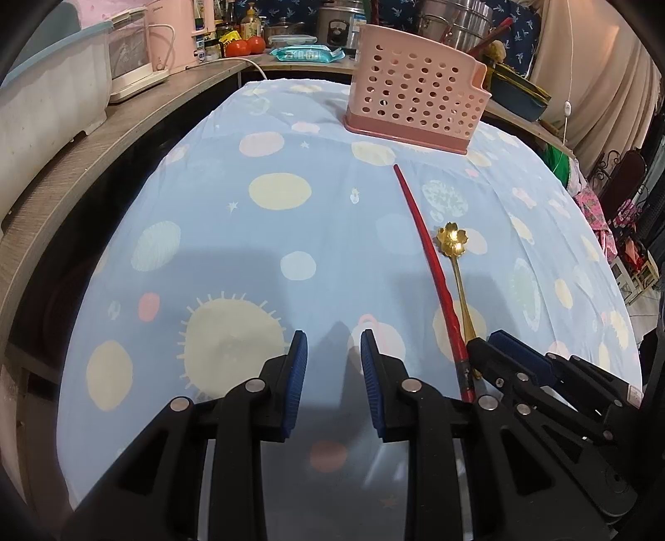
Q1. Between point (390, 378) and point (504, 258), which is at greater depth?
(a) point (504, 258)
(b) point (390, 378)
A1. a

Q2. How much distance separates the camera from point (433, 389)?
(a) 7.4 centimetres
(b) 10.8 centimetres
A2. a

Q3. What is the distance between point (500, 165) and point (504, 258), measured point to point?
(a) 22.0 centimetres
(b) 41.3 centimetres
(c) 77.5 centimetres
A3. a

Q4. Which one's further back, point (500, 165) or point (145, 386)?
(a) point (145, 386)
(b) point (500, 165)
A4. b

